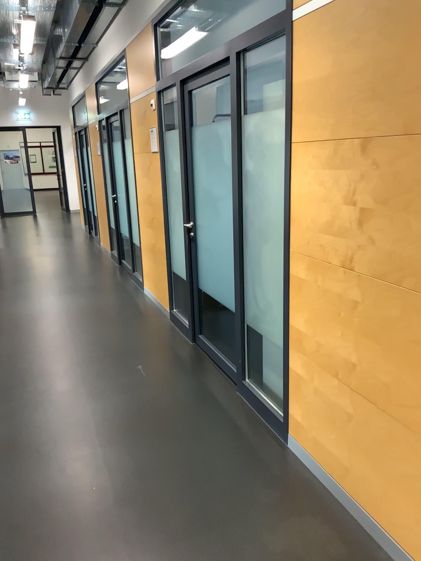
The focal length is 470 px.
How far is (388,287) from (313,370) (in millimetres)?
696

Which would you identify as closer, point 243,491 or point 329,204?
point 329,204

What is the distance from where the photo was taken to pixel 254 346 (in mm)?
2875

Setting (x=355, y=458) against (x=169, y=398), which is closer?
(x=355, y=458)

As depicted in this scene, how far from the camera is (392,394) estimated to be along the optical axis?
170cm

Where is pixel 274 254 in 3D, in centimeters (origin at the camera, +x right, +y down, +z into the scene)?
(34, -11, 244)

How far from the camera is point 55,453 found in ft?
8.16

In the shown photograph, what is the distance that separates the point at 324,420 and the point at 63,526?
1.24m

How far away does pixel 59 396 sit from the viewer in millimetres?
3068

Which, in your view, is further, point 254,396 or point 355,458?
point 254,396

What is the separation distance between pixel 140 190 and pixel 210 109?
1.05 metres

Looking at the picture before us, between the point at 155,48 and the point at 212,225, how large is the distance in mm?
1619

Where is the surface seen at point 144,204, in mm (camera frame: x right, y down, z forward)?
(-649, -707, 4668)

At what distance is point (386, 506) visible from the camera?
5.85 ft

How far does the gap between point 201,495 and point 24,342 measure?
2.46 metres

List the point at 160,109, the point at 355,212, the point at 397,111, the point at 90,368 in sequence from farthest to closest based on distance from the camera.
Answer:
the point at 160,109
the point at 90,368
the point at 355,212
the point at 397,111

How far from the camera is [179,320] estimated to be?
13.1 ft

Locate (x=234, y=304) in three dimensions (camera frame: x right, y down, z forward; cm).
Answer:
(16, 20, 305)

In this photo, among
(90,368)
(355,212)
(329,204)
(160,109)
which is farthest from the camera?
(160,109)

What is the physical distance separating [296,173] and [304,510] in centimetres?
151

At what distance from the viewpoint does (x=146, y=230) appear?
15.6 feet

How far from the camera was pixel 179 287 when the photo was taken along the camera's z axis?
3.89 metres

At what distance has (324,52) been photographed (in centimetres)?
183
